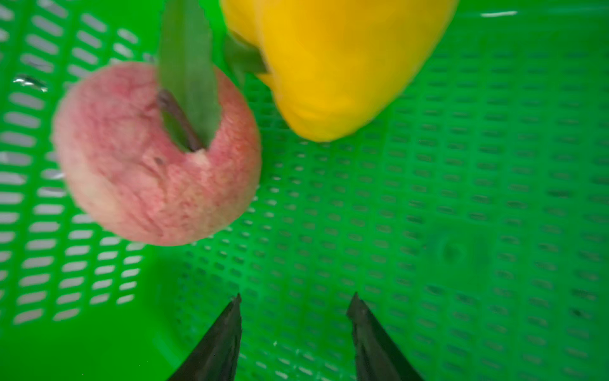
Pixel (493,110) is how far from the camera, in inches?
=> 3.9 in or so.
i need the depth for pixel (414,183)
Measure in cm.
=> That's 10.7 cm.
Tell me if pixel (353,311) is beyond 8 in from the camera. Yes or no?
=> No.
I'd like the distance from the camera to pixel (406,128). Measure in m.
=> Around 0.111 m.
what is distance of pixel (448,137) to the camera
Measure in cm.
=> Somewhere near 10.4 cm.
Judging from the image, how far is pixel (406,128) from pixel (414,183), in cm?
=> ~2.7 cm
